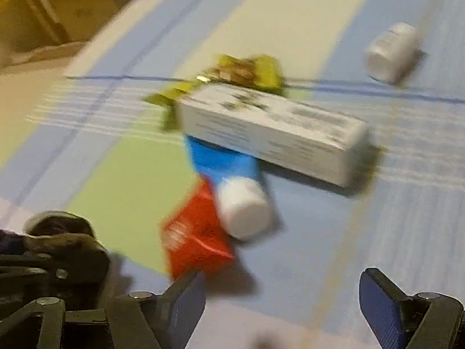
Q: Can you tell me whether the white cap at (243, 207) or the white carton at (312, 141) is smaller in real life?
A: the white cap
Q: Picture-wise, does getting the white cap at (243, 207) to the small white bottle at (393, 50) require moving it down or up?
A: up
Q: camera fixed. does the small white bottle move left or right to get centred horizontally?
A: left
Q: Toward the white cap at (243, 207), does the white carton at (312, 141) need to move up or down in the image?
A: down
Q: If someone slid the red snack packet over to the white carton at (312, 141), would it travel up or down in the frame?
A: up
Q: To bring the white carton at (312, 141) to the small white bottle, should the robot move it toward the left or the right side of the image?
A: right
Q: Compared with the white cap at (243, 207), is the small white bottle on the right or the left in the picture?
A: right
